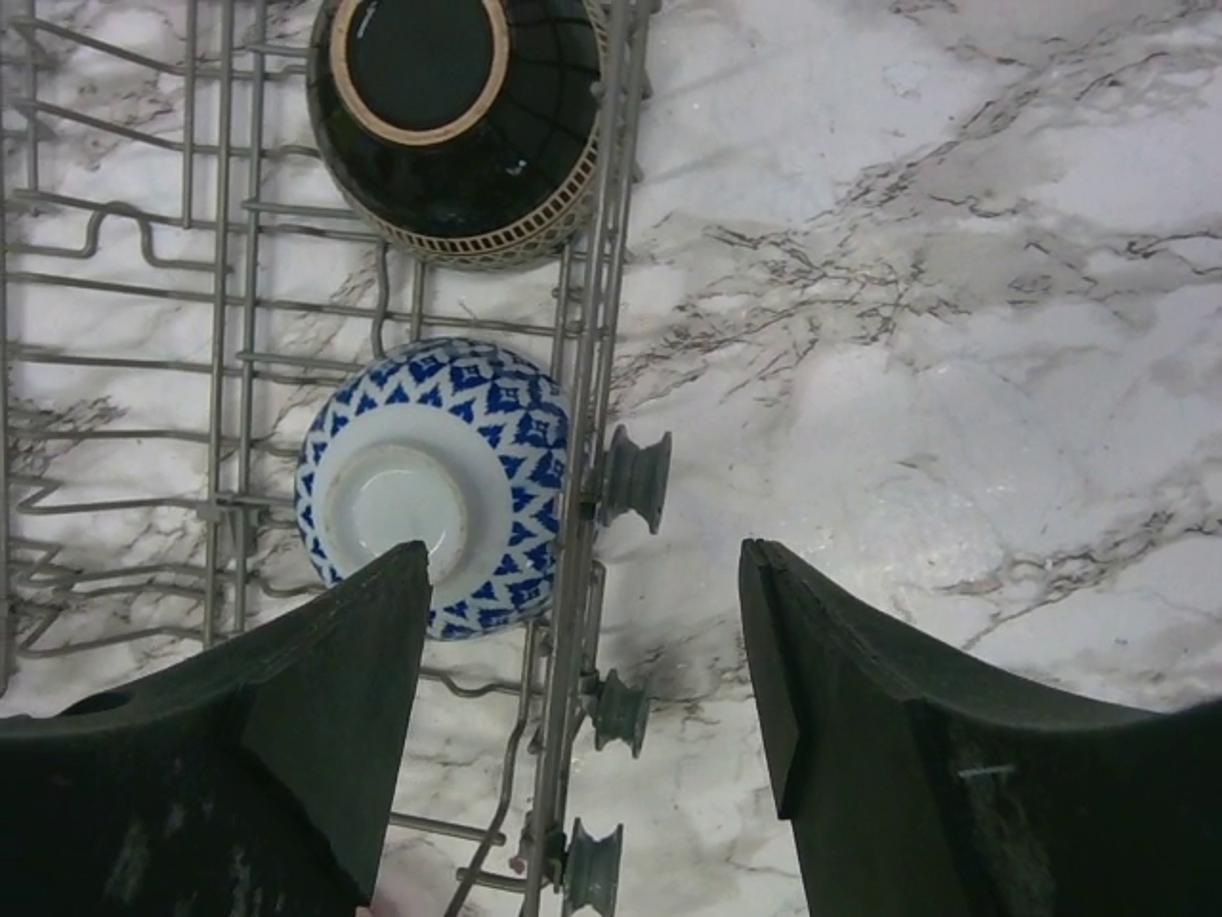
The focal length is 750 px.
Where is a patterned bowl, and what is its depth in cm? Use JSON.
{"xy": [440, 447], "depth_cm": 23.7}
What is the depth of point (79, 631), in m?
0.336
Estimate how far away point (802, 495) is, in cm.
28.3
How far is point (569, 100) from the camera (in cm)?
21.9
